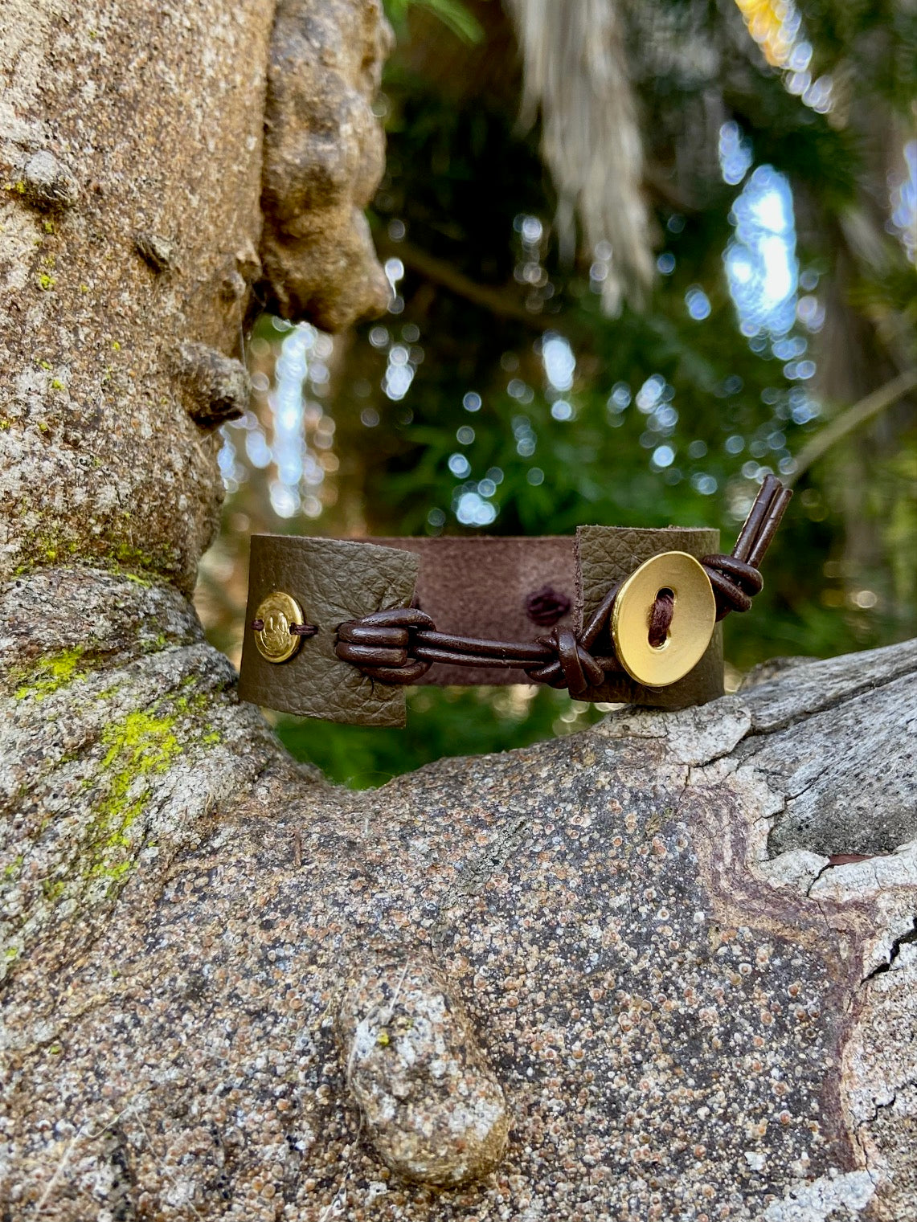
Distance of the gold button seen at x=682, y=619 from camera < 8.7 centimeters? No
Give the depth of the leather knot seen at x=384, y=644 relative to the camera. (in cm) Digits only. 14.7
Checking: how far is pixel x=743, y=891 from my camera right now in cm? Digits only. 13.2
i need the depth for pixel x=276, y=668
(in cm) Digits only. 15.4
